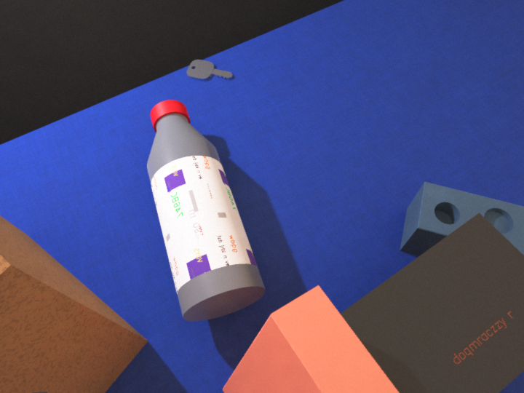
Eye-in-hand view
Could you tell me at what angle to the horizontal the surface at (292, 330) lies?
18°

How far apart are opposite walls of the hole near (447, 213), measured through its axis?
1.6 cm

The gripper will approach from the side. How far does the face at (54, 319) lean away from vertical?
0°

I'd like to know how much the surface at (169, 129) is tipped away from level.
24°

